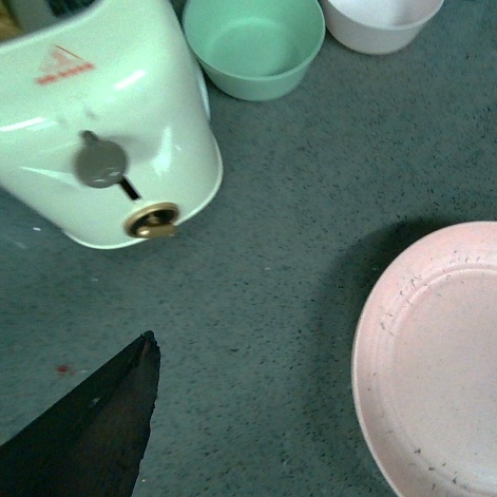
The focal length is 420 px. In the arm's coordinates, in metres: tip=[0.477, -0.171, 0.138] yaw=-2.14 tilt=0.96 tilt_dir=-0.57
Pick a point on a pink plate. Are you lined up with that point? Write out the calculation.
Pink plate: pixel (443, 426)
Where the gripper would land if lowered straight down: (295, 413)
Error right in the image ≈ 0.105 m
Error up in the image ≈ -0.006 m
Image right, in the arm's axes = (cos(yaw), sin(yaw)) = (cos(-2.14), sin(-2.14)) = (-0.539, -0.842)
Image up, in the arm's axes = (-sin(yaw), cos(yaw)) = (0.842, -0.539)
Move = error right · image right + error up · image up = 0.105 · (-0.539, -0.842) + (-0.006) · (0.842, -0.539) = (-0.062, -0.085) m
Target = tip + move = (0.477, -0.171) + (-0.062, -0.085) = (0.415, -0.256) m
Length of the move = √((-0.062)² + (-0.085)²) = 0.105 m
Lined up (within 0.02 m)? 0.105 ≥ 0.02, so no
